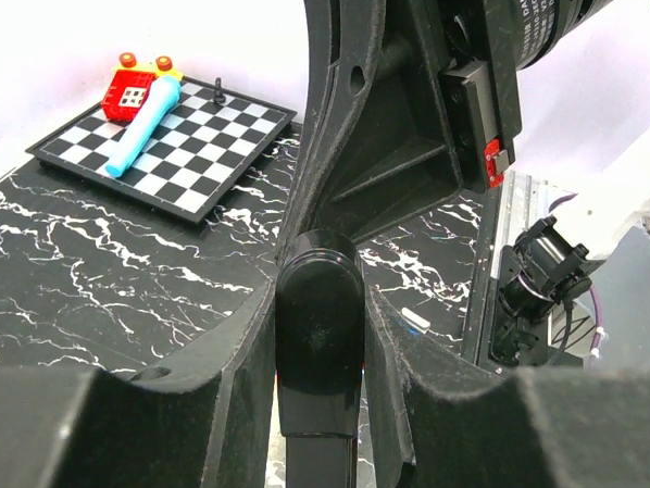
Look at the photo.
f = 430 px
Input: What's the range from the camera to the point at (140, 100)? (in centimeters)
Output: 72.7 centimeters
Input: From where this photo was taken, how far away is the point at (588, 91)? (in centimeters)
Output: 63.0 centimeters
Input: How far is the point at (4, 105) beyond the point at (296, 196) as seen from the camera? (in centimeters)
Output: 46.0 centimeters
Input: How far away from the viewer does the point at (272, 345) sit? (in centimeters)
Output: 12.6 centimeters
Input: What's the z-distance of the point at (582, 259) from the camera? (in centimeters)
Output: 44.8 centimeters
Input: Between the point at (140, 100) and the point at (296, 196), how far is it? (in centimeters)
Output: 67.7 centimeters
